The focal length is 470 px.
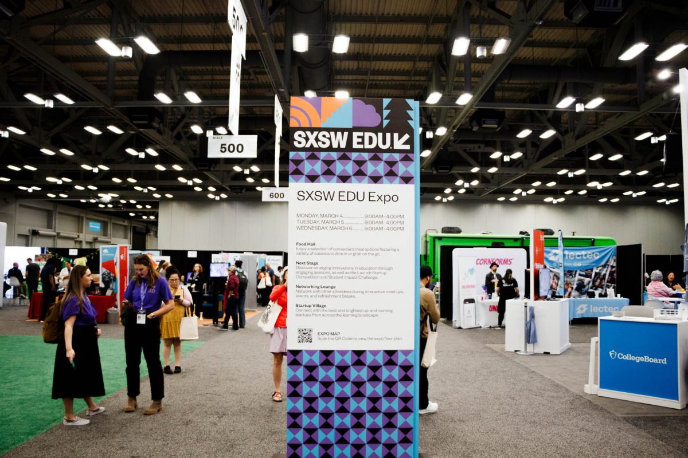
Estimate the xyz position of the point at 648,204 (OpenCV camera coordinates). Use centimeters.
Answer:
(1564, -128, 2423)

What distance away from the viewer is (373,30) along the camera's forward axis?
31.3ft

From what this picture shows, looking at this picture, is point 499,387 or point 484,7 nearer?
point 499,387

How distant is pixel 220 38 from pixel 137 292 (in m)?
7.23

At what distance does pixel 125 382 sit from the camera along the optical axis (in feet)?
19.1

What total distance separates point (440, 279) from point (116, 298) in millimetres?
8480

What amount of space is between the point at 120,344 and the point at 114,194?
15.7 m

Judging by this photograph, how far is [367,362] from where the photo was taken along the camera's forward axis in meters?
2.73

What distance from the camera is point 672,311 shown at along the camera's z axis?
5.38 meters

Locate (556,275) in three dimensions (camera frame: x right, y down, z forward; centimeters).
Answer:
(568, 123, 1259)

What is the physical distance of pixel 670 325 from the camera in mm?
5008

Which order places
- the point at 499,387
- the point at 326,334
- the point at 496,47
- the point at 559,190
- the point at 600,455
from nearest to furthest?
the point at 326,334
the point at 600,455
the point at 499,387
the point at 496,47
the point at 559,190

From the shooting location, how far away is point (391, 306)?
2746 millimetres

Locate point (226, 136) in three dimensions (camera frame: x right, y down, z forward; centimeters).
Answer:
(-215, -169, 861)

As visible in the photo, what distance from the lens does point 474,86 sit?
40.0ft

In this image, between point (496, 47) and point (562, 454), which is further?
point (496, 47)

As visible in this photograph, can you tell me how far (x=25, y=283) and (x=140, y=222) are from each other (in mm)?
22724

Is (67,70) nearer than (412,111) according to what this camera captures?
No

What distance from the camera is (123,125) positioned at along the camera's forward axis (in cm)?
1575

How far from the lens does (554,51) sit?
1060 cm

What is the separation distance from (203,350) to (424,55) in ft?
25.7

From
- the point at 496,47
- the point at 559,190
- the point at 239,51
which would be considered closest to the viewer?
the point at 239,51

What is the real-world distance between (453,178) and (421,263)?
8269 mm
